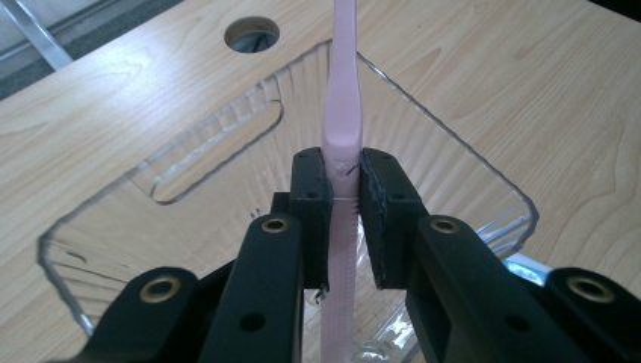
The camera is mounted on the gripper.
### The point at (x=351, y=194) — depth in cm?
approximately 10.1 cm

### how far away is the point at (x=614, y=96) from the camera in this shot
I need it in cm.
approximately 25.5 cm

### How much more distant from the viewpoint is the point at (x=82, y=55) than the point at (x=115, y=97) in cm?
approximately 86.8 cm

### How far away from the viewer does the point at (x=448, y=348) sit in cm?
approximately 6.2 cm

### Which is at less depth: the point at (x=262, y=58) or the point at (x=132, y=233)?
the point at (x=132, y=233)

